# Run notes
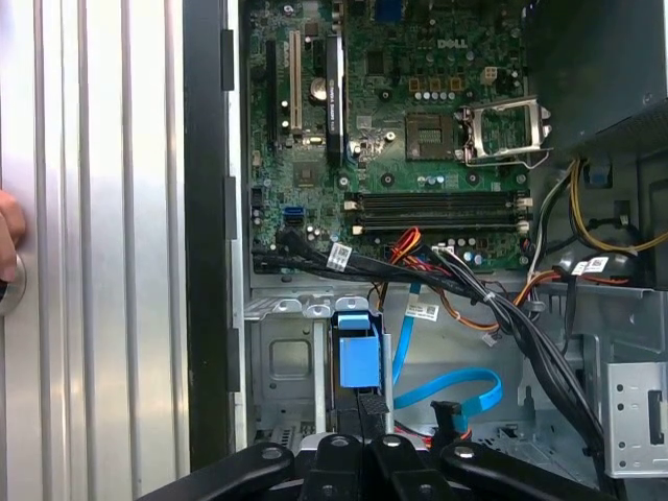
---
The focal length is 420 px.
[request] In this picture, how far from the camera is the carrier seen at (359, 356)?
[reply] 8.6 inches
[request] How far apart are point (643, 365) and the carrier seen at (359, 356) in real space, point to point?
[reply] 5.9 inches
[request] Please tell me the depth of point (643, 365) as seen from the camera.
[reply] 8.5 inches
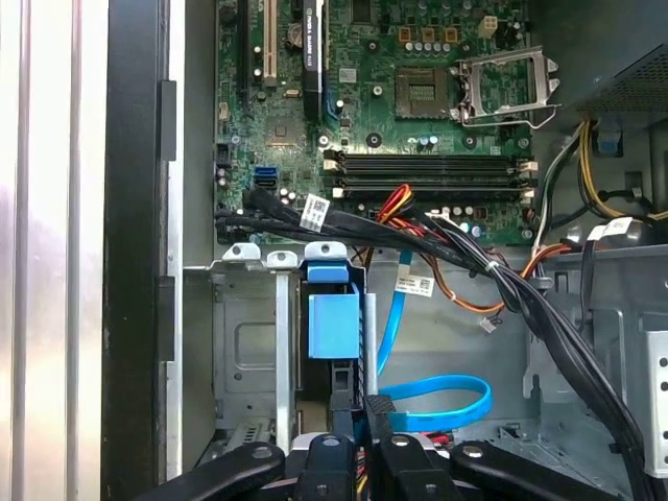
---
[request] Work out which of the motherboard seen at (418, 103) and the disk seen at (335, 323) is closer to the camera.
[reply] the disk
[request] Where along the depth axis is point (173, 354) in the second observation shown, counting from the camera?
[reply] 6.1 inches
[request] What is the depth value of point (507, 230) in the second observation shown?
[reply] 12.6 inches
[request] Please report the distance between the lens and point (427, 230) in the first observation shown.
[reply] 13.7 inches
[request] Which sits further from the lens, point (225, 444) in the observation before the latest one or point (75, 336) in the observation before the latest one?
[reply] point (75, 336) in the observation before the latest one
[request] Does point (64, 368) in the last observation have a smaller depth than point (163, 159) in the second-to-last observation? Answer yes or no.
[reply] yes
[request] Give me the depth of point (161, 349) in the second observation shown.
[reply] 6.1 inches
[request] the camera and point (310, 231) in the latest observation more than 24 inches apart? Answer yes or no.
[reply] no
